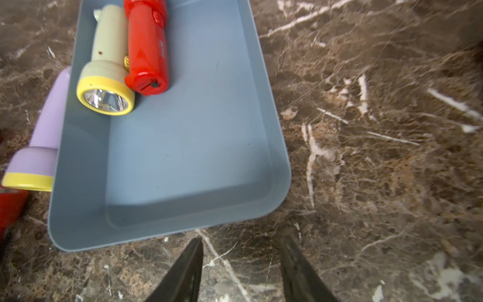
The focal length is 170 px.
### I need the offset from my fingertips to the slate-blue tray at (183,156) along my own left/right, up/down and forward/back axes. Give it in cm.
left by 5.8 / up by 0.7 / forward by 8.6

